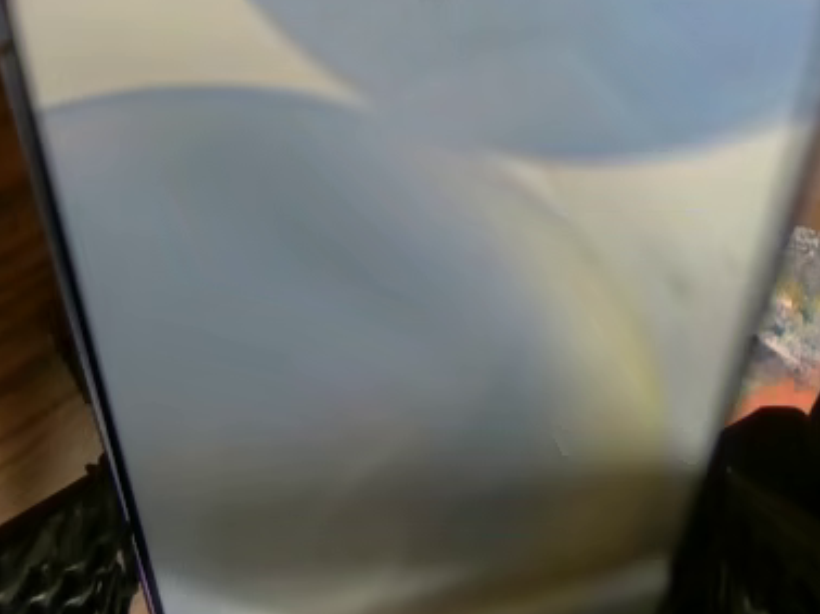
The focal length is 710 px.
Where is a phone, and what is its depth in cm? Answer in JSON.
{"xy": [426, 122], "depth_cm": 7.0}
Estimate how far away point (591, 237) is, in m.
0.077
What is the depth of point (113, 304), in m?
0.078
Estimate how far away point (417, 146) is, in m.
0.071
